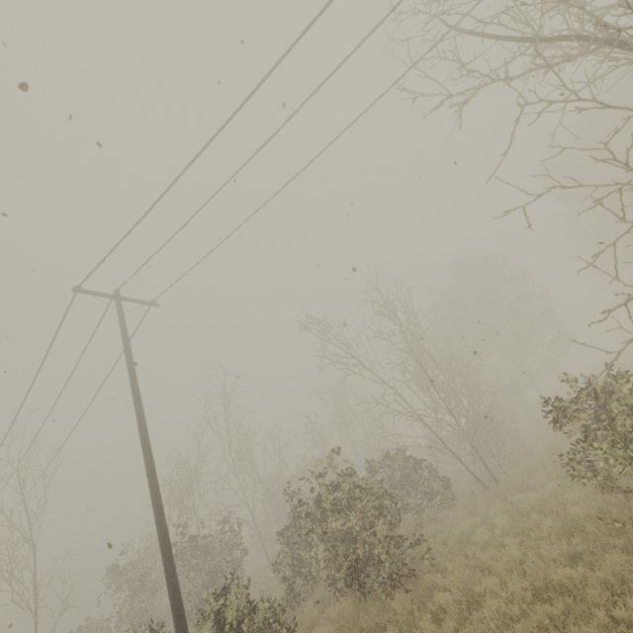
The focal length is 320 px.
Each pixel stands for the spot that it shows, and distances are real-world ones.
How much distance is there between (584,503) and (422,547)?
14.7 ft

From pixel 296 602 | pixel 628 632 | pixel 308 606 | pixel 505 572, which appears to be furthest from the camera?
pixel 296 602

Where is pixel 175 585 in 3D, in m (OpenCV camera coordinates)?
(-3.47, 6.61, 7.79)

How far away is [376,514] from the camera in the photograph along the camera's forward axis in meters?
9.61

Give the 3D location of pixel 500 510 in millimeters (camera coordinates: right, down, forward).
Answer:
(5414, 5704, 9289)

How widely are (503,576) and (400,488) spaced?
7932 mm

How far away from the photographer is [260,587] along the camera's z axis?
1633 cm

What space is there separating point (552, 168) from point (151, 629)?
111 ft

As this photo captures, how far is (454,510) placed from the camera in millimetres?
11977

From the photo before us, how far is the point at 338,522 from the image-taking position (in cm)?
881

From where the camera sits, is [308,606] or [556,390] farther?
[556,390]

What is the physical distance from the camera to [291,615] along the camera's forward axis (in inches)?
410

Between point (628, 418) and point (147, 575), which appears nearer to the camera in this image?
point (628, 418)

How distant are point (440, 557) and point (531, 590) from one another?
3.81 metres

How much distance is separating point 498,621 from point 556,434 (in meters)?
12.6

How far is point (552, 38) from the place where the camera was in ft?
17.2

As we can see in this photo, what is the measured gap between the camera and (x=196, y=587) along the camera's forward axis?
1362cm

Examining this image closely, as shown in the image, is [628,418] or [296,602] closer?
[628,418]

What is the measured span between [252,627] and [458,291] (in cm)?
2906

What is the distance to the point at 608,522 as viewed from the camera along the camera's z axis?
578 cm

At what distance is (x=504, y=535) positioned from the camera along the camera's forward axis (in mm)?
8242

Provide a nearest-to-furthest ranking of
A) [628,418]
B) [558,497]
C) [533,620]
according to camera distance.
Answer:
[533,620], [628,418], [558,497]
